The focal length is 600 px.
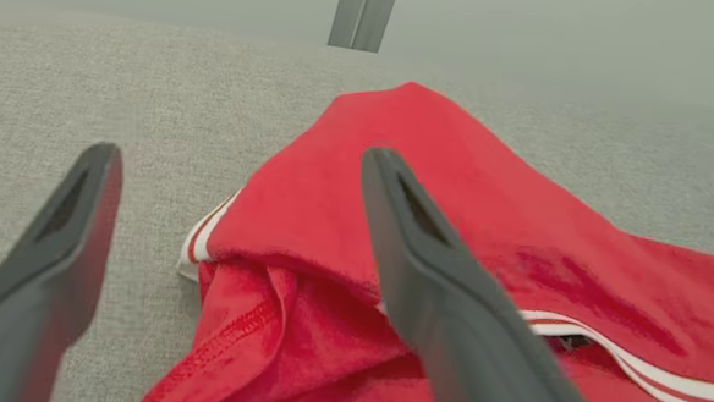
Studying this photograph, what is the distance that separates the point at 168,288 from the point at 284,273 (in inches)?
2.65

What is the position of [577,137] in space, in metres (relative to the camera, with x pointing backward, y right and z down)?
(-0.466, 0.154, -0.047)

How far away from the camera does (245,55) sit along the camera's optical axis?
44.0cm

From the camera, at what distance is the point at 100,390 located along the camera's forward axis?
0.670 feet

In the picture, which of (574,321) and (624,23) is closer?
(574,321)

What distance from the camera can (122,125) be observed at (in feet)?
1.041

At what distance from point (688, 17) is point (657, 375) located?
82.5 cm

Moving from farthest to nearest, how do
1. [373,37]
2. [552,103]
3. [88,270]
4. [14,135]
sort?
1. [373,37]
2. [552,103]
3. [14,135]
4. [88,270]

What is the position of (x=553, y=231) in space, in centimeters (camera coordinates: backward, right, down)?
(-26.1, 7.6, 1.1)

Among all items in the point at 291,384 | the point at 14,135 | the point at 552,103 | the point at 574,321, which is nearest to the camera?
the point at 291,384

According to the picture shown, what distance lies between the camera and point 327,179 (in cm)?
23.6

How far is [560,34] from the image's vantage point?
89.6 cm

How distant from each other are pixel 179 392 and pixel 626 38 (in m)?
0.912

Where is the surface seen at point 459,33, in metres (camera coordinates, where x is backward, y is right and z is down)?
(-0.865, 0.141, -0.236)

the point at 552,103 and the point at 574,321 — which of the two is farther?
the point at 552,103

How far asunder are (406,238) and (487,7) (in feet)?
2.715

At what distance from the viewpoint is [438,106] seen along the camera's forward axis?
0.275m

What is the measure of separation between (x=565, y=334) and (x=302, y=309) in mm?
97

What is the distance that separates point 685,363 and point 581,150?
0.691 ft

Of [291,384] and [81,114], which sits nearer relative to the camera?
[291,384]

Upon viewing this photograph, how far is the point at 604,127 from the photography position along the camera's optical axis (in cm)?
49.9

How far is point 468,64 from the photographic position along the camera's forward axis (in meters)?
0.896

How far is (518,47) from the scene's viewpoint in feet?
2.937
